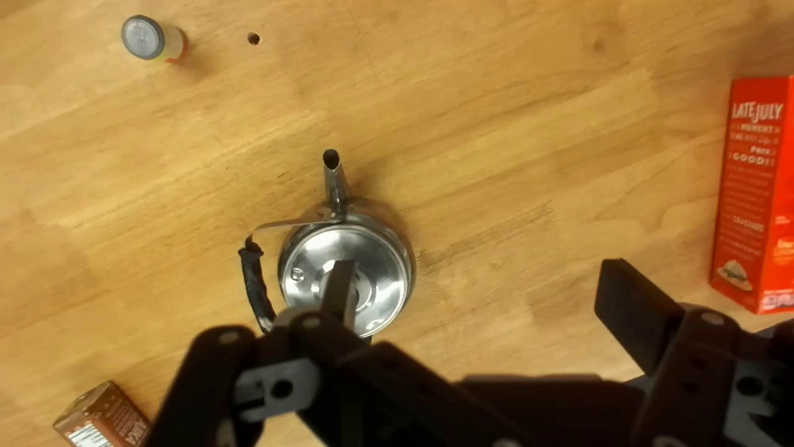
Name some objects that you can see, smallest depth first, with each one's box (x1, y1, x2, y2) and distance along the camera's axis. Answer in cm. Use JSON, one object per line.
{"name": "silver metal kettle", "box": [239, 150, 415, 337], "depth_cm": 33.4}
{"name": "red cracker box", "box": [710, 77, 794, 314], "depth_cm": 39.1}
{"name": "brown box", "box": [53, 381, 150, 447], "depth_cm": 42.3}

